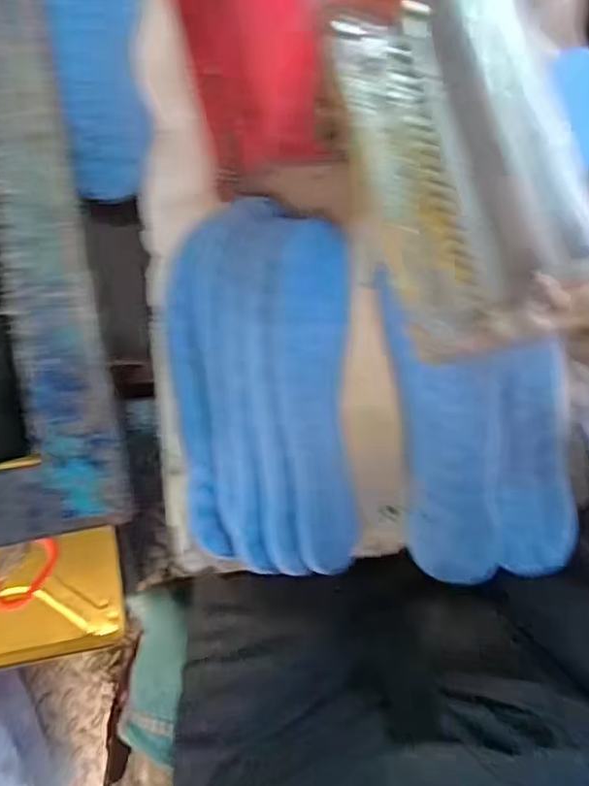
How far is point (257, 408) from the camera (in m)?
0.439
